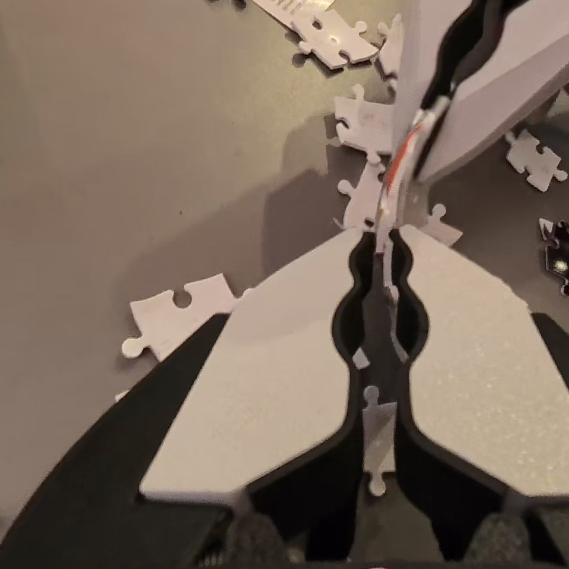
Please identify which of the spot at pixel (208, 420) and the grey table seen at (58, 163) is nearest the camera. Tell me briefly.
The spot at pixel (208, 420) is nearer the lens.
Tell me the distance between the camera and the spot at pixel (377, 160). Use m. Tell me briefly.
Estimated at 0.192 m.
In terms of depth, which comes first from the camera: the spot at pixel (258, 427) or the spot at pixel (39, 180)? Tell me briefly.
Closer: the spot at pixel (258, 427)
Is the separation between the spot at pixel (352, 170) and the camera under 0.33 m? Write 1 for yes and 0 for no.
1
